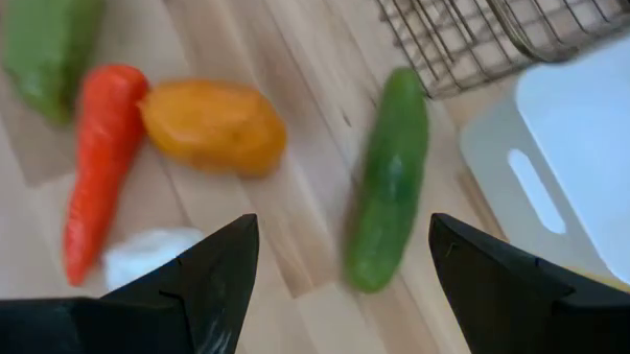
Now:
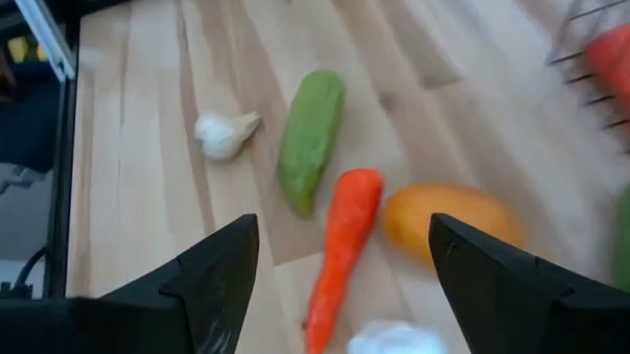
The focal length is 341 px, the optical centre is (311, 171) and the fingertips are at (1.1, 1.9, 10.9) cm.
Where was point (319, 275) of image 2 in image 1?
[73, 192]
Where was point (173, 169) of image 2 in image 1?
out of view
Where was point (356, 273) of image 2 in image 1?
[127, 186]
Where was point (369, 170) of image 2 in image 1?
[125, 68]
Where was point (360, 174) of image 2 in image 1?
[113, 73]
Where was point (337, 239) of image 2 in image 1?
[91, 150]
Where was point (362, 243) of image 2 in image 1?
[131, 152]
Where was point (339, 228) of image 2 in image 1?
[91, 136]
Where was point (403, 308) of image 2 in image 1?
[182, 216]
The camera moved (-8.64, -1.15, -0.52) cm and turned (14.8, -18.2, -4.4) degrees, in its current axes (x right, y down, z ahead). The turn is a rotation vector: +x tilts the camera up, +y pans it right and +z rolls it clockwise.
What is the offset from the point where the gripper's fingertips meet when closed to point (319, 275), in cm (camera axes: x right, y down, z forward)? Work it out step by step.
Match in image 1: (73, 192)
Lens distortion: small
Corrected for the turn = (73, 192) rotated by (-14.8, 18.2, 4.4) degrees = (199, 261)
Parallax in x = 199 - 319 = -120 px
Pixels from centre = 199 - 311 = -112 px
Depth = (focal length * move right - pixels from centre * move ahead) / parallax = (341 * (-8.64) - (-112) * (-0.52)) / (-120) = (-2946.24 - 58.24) / (-120) = -3004.48 / (-120) = 25.0 cm
Right of the camera = (x - centre x) * depth / focal length = (319 - 311) * 25.0 / 341 = 0.6 cm
Down from the camera = (y - centre y) * depth / focal length = (275 - 171) * 25.0 / 341 = 7.6 cm
From the fingertips = (right, down, depth) - fingertips = (0.6, 7.6, 25.0) - (1.1, 1.9, 10.9) = (-0.5, 5.7, 14.1) cm
Between the fingers? no
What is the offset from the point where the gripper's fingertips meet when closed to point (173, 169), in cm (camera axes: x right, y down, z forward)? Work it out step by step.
Match in image 1: out of view, so can't triangulate
Depth ~ 33.1 cm
Right of the camera = (x - centre x) * depth / focal length = (173 - 311) * 33.1 / 341 = -13.4 cm
Down from the camera = (y - centre y) * depth / focal length = (169 - 171) * 33.1 / 341 = -0.2 cm
From the fingertips = (right, down, depth) - fingertips = (-13.4, -0.2, 33.1) - (1.1, 1.9, 10.9) = (-14.5, -2.1, 22.2) cm
Between the fingers? no
